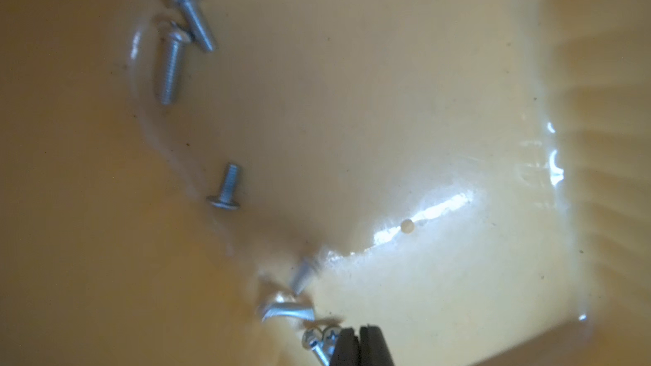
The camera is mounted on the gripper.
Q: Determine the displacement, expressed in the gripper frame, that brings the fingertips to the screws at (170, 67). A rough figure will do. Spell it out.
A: six centimetres left, then eight centimetres up, then four centimetres forward
